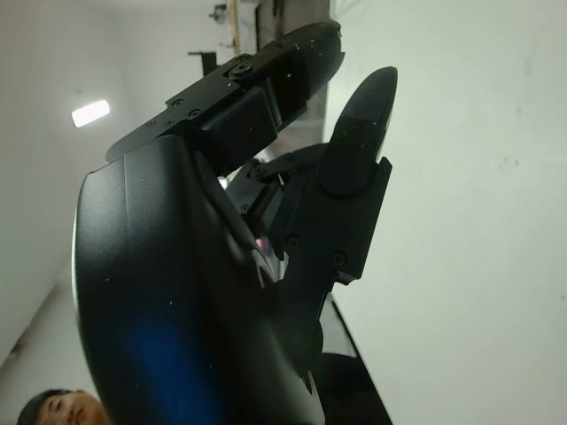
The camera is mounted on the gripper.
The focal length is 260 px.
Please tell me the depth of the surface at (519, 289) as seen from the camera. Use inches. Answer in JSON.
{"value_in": 9.5}
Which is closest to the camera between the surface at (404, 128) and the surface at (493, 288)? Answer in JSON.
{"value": "surface at (493, 288)"}
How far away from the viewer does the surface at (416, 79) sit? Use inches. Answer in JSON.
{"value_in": 13.0}
